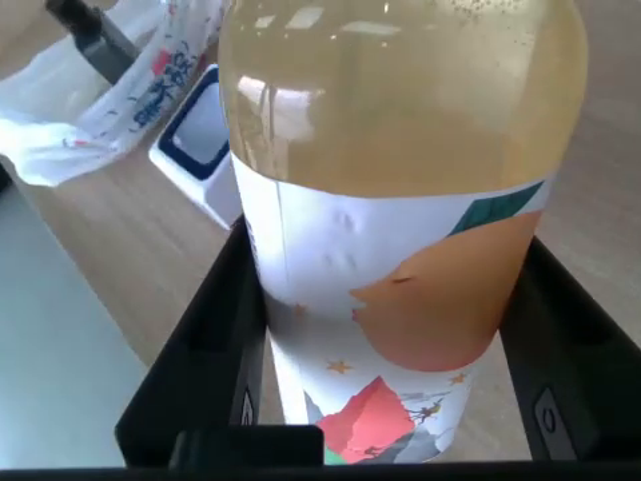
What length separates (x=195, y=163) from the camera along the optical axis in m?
0.383

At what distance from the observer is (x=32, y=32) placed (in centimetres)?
76.9

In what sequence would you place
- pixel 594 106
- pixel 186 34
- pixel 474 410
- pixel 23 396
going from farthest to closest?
pixel 23 396
pixel 186 34
pixel 594 106
pixel 474 410

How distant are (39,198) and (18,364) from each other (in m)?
1.182

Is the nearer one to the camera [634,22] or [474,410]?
[474,410]

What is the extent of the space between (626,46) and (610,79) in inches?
1.53

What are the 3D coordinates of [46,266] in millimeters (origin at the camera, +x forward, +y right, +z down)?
(1615, -999, 95)

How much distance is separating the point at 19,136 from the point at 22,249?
4.915ft

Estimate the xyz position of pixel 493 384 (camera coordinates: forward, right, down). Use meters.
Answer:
(0.269, 0.108, 0.090)

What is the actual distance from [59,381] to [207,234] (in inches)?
48.64

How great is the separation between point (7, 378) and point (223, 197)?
57.50 inches

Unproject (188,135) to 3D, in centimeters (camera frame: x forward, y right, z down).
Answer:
(39.1, -11.7, -9.3)

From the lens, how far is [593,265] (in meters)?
0.278

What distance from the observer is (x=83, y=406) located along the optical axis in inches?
49.69

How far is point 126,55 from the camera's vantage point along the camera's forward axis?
0.473 metres

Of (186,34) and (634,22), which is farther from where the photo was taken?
(186,34)

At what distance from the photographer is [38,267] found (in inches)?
64.03

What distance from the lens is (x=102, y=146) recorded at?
481 mm

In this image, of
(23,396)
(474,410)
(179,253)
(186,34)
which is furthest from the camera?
(23,396)

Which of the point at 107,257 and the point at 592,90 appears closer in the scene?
the point at 592,90

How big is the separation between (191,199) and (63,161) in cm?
17.1

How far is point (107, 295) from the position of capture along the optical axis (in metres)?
0.419

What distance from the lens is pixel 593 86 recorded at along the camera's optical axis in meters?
0.341
